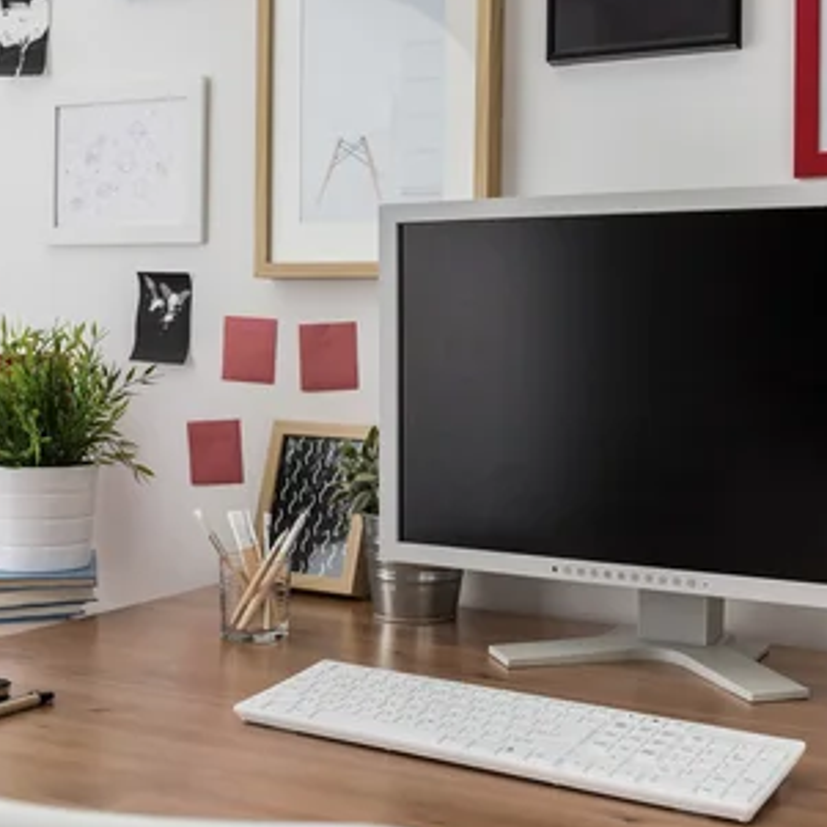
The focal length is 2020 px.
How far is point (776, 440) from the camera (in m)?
1.765
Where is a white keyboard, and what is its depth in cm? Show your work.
Location: (534, 740)
Edges: (243, 701), (781, 778)
Apparent size = sqrt((781 - 243)^2 + (778 - 701)^2) = 543 px
True size: about 42.8 cm
Depth = focal length * true size / apparent size = 2020 * 42.8 / 543 = 159.2 cm
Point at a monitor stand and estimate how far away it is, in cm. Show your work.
Location: (669, 644)
Edges: (490, 647), (806, 688)
Apparent size = sqrt((806 - 490)^2 + (688 - 647)^2) = 319 px
True size: about 29.6 cm
Depth = focal length * true size / apparent size = 2020 * 29.6 / 319 = 187.4 cm
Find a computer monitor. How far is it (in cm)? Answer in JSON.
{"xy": [677, 402], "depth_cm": 181.3}
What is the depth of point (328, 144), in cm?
218.9
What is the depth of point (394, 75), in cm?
214.9
